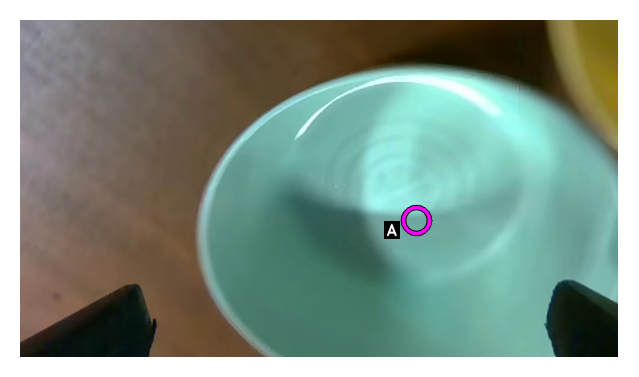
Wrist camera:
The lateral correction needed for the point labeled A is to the right.
